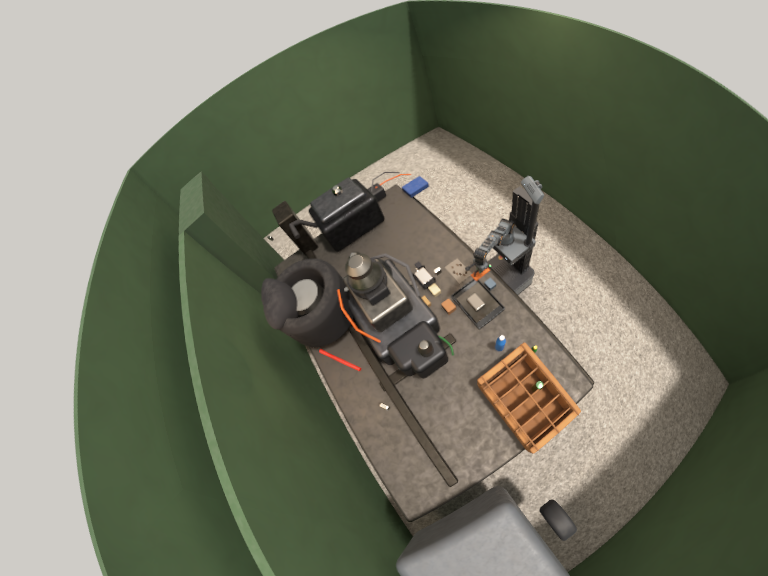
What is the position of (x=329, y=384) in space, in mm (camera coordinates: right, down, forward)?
(-461, 816, 2400)

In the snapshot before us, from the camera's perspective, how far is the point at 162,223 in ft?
9.709

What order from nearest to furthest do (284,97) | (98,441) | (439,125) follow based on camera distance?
(98,441), (284,97), (439,125)

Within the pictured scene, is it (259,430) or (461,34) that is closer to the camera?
(259,430)

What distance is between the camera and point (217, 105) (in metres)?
2.818

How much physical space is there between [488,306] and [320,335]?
1354mm

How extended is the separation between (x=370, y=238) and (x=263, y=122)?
7.468ft

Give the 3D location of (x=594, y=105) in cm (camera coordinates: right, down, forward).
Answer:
(199.7, -173.1, 194.5)

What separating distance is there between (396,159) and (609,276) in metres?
3.666

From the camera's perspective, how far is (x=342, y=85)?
3489mm

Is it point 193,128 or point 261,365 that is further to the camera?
point 193,128

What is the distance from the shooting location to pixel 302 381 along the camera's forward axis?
269.0cm

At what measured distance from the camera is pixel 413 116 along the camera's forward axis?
443.6cm

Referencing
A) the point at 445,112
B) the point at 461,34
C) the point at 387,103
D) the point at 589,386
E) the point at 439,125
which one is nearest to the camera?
the point at 589,386

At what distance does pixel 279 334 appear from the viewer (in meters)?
2.936

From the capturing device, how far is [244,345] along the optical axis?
2086 mm

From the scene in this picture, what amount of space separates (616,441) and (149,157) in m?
6.173

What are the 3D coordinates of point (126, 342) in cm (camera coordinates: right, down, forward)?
(-187.1, 39.6, 156.6)

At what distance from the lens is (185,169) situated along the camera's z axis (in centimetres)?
314.8

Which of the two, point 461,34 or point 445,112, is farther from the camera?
point 445,112

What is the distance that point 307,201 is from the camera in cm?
465.1

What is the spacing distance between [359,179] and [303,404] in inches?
142.65

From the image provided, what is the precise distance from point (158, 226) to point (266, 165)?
1.758 m
